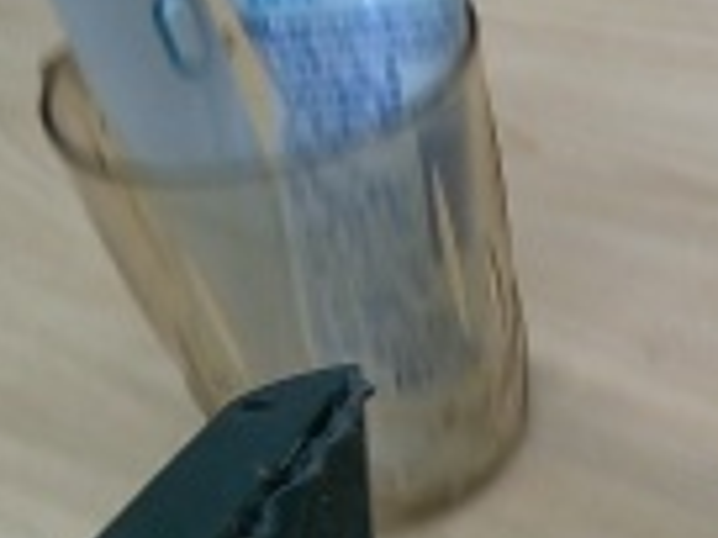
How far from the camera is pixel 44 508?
0.28 metres

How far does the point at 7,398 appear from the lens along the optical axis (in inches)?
12.55

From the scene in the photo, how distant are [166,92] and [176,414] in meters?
0.11

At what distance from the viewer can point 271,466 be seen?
0.09 m

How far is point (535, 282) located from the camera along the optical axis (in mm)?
303

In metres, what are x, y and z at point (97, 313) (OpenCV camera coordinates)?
(-0.068, 0.013, 0.336)

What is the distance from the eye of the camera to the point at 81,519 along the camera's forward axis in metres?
0.28

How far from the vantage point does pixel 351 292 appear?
0.22 meters

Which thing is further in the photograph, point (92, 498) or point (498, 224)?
point (92, 498)

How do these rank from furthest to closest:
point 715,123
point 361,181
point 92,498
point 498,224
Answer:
point 715,123 → point 92,498 → point 498,224 → point 361,181

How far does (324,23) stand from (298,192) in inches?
1.11

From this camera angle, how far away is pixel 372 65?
0.662 ft

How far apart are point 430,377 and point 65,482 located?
10.1 cm

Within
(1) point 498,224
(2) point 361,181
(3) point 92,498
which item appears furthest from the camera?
(3) point 92,498

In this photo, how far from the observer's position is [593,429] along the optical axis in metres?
0.26

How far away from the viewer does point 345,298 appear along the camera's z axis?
21.7 centimetres

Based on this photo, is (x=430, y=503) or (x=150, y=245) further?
(x=430, y=503)

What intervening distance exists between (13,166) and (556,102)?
0.17 m

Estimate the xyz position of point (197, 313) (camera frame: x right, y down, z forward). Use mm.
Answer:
(-28, 9, 225)

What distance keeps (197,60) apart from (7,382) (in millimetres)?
146

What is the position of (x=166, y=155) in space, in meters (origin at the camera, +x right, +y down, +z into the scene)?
(-0.031, -0.019, 0.213)

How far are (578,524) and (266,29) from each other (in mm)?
118
